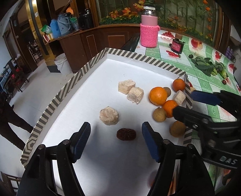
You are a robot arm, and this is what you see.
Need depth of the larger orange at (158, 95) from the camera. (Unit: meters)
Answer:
It's about 0.144 meters away.
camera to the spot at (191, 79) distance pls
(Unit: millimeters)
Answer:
I'd say 206 millimeters.
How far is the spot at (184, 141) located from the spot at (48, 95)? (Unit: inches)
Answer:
I'd say 67.7 inches.
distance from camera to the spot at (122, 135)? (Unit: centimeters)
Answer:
12.3 centimeters, roughly.
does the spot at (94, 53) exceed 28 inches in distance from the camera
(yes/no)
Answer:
Yes
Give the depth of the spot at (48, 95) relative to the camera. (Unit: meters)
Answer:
1.277 meters, roughly.
